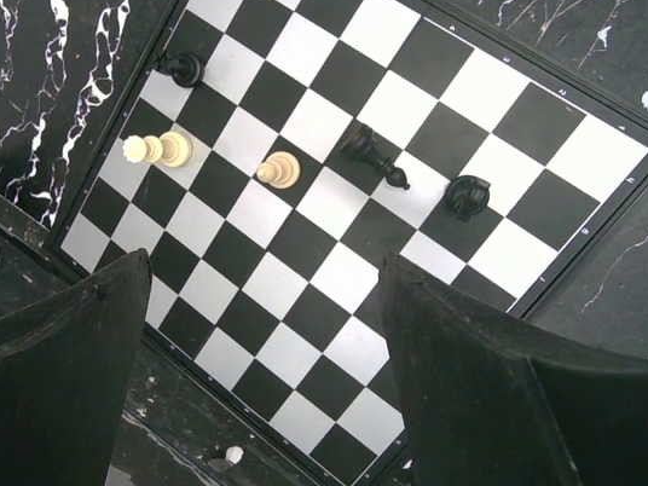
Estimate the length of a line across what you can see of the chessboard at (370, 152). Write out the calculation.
Actual span: about 30.1 cm
Edges: (224, 398), (452, 17)
Span in pixels = sqrt((452 - 224)^2 + (398 - 17)^2) = 444 px
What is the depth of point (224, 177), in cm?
33.3
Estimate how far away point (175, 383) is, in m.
0.394
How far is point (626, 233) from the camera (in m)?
0.277
